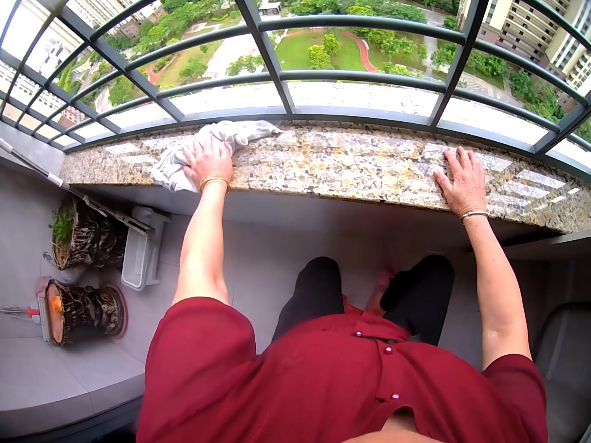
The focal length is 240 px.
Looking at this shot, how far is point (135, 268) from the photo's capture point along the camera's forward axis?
3.773 ft

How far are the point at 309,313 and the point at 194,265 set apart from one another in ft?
1.22

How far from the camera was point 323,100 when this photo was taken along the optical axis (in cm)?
50.8

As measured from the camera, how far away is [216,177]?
48.3 centimetres

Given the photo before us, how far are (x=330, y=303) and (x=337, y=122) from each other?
45.7 centimetres

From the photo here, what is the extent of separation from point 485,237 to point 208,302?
432 millimetres

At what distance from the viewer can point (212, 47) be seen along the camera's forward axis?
8.24 m

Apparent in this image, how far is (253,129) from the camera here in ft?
1.69

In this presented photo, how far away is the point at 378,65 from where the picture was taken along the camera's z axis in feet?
24.67

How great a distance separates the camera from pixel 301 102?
51.7cm

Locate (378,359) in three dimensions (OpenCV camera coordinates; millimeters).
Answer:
(91, 150, 223)

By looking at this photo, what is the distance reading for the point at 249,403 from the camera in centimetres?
14.6

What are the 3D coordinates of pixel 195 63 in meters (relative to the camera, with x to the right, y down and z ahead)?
(-4.065, -6.516, 7.816)

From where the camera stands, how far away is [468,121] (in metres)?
0.42

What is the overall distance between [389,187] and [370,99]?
217 millimetres

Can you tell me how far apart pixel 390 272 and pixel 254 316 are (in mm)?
662

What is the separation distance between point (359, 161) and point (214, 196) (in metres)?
0.29

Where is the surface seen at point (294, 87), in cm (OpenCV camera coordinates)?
(-0.2, -32.7, 52.8)
